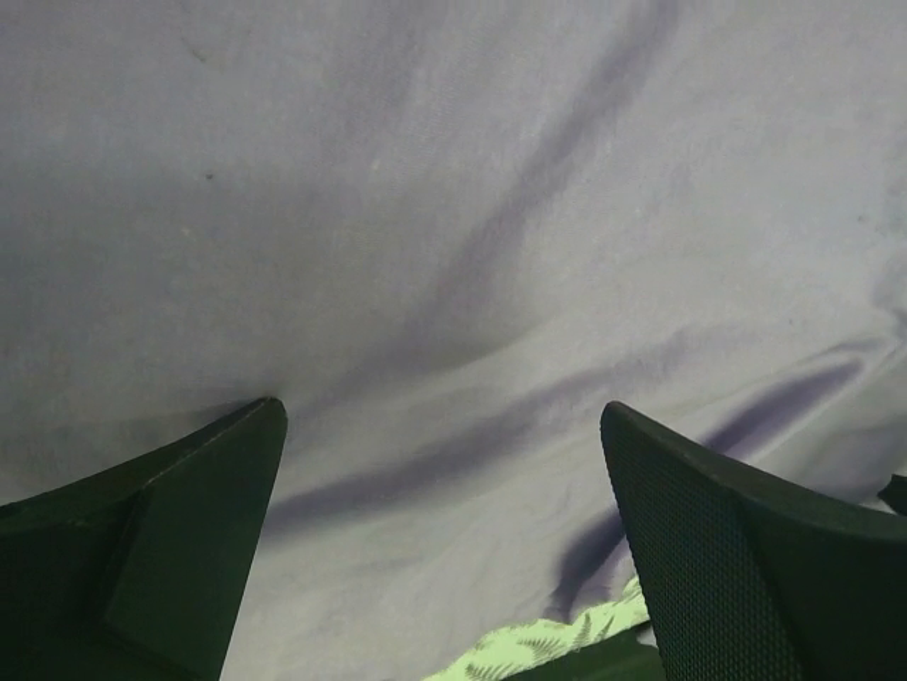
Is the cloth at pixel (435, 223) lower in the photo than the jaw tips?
no
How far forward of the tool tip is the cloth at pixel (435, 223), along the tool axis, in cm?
approximately 3.2 cm
